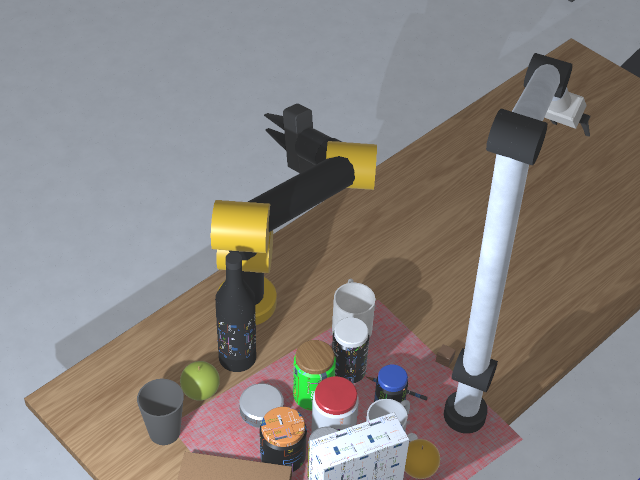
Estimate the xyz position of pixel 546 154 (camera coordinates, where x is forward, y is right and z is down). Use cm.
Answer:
(273.4, 54.4, -20.5)

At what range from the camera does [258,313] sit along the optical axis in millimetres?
2333

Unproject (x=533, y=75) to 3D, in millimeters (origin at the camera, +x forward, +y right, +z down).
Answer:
(1913, 359, -277)

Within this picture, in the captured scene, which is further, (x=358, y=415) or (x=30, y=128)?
(x=30, y=128)

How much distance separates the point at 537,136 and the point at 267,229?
708mm

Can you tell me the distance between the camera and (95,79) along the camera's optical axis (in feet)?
12.793

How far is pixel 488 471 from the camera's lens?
2.900 meters

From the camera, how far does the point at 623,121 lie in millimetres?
2824

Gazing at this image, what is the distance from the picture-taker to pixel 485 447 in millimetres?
2172

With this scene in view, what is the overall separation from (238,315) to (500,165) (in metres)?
0.710

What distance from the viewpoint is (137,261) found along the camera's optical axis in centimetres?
334.5

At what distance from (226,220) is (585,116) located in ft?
2.326

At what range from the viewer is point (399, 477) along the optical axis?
6.605ft

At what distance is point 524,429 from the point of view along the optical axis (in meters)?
2.989

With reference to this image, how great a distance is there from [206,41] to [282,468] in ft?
7.542

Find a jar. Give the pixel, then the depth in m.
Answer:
(311,370), 2.120 m

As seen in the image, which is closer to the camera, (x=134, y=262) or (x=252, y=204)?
(x=252, y=204)

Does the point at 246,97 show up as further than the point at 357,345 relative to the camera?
Yes
